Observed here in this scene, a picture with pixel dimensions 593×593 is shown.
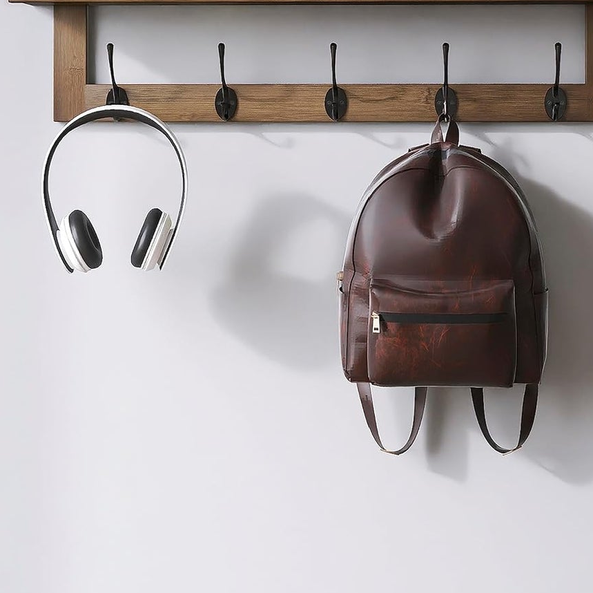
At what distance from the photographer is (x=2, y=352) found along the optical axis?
1.31m

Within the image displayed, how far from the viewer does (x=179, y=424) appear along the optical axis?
1.29 m

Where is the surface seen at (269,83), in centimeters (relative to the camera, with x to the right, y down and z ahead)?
(-4, -31, 127)

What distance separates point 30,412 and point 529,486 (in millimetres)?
723

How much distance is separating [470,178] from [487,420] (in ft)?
1.19

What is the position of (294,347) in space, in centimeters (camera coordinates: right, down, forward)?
(0, 7, 128)

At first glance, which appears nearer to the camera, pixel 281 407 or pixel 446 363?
pixel 446 363

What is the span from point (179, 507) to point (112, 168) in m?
0.50

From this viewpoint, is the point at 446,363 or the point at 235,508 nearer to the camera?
the point at 446,363

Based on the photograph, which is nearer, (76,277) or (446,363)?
(446,363)

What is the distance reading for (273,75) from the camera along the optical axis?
1.26 meters

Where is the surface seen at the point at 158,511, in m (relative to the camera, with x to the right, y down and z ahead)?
(-0.20, 0.31, 1.30)

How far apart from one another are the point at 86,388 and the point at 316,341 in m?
0.34

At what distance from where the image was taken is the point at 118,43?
1.28 meters

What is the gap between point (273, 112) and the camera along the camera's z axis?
125 cm

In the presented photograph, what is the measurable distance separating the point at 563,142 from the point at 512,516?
54 centimetres

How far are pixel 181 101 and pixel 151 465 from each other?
520 millimetres

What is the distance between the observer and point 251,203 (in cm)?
127

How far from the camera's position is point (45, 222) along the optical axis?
130 centimetres

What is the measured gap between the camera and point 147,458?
1.29 meters

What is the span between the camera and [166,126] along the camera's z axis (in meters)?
1.20
